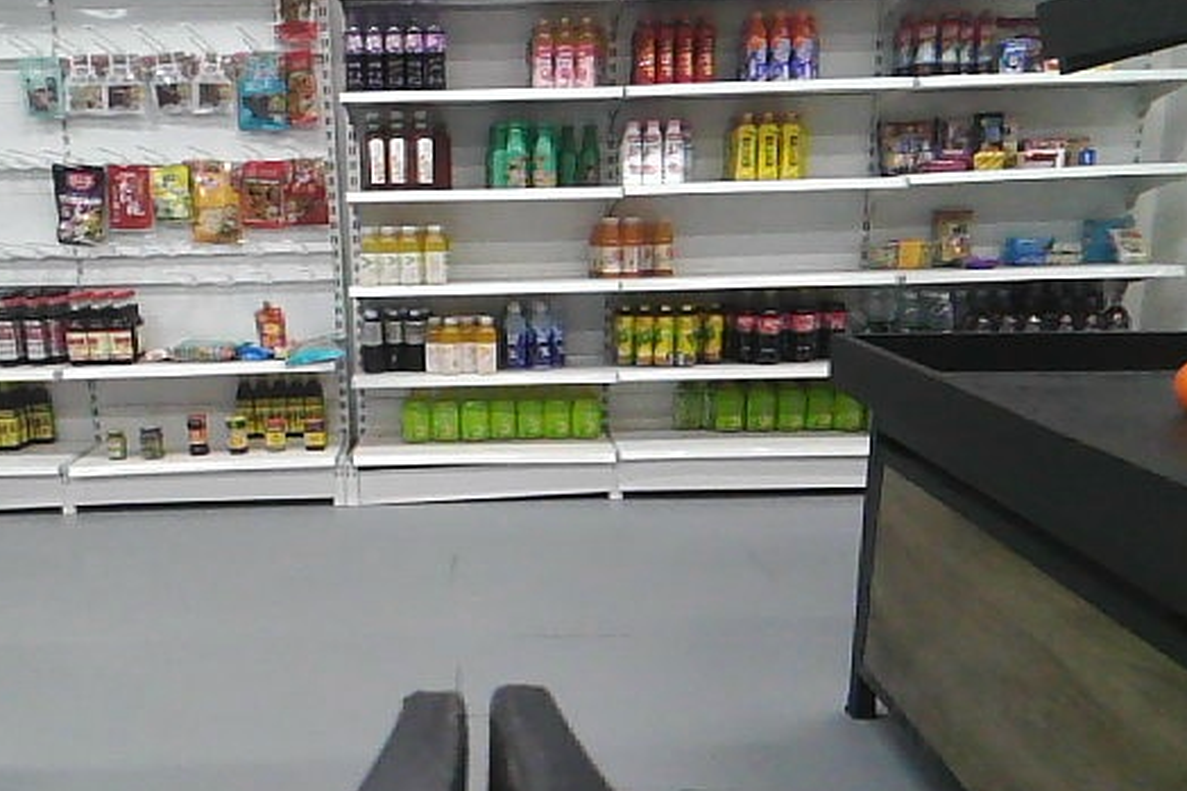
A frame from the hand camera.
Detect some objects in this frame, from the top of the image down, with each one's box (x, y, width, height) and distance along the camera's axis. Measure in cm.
- snack bag: [238, 52, 52, 79], 375.2 cm
- yellow bottle: [757, 113, 25, 68], 361.5 cm
- yellow bottle: [779, 113, 27, 66], 360.5 cm
- yellow bottle: [729, 113, 30, 68], 363.4 cm
- snack bag: [188, 161, 54, 84], 382.4 cm
- snack bag: [52, 163, 54, 82], 379.4 cm
- snack bag: [152, 163, 41, 59], 381.1 cm
- snack bag: [106, 165, 48, 66], 381.1 cm
- white shelf: [353, 367, 265, 25], 372.8 cm
- green bottle: [775, 381, 31, 52], 385.4 cm
- green bottle: [711, 383, 37, 50], 386.2 cm
- white shelf: [351, 440, 265, 29], 376.4 cm
- white shelf: [68, 444, 272, 36], 373.0 cm

